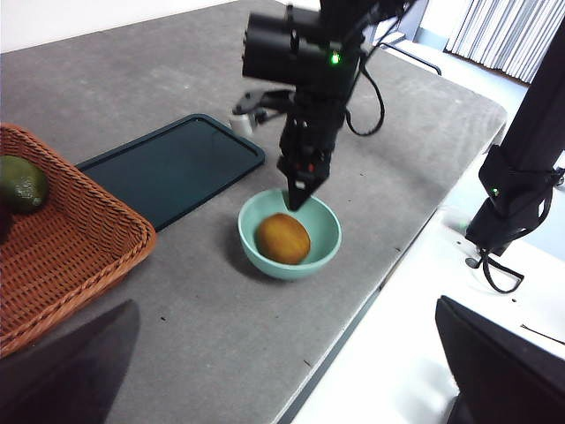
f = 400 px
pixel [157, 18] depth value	37.9 inches
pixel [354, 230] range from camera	22.3 inches
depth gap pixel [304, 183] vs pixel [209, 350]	2.6 inches
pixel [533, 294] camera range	20.9 inches
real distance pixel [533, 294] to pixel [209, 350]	16.6 inches
